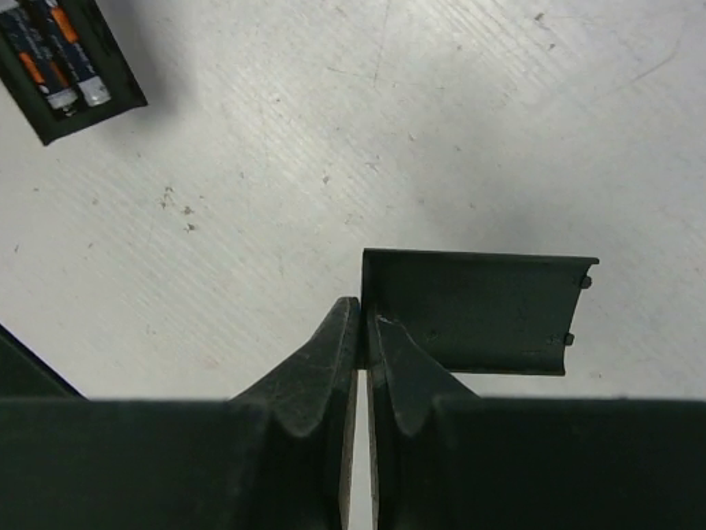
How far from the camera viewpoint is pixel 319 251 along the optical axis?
23.1 centimetres

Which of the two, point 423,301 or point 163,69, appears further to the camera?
point 163,69

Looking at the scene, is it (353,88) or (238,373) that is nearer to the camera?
(353,88)

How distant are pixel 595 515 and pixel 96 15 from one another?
0.685ft

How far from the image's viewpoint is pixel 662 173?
0.641 feet

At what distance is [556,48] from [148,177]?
174 mm

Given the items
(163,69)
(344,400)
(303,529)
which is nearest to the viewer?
(303,529)

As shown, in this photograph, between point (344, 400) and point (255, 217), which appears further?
point (255, 217)

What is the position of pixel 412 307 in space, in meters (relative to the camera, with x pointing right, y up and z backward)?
(0.016, -0.011, -0.146)

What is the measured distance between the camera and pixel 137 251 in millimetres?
248

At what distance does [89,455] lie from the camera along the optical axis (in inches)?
1.29

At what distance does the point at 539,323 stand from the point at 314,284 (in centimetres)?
11.4

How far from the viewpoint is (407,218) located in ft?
0.72

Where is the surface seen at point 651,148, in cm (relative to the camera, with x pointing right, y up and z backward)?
(11.1, 4.3, -19.4)

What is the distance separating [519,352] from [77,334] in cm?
21.8

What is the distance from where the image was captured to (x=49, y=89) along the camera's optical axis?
0.618ft

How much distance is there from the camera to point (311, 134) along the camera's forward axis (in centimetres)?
21.6

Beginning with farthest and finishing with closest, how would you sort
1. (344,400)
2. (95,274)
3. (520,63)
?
(95,274)
(520,63)
(344,400)

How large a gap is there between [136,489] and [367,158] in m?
0.19

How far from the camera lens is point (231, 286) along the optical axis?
0.803 feet

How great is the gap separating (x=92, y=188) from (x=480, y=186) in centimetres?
17.0

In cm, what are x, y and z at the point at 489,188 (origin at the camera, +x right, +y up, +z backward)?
(5.4, 3.0, -20.9)

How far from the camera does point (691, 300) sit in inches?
8.21
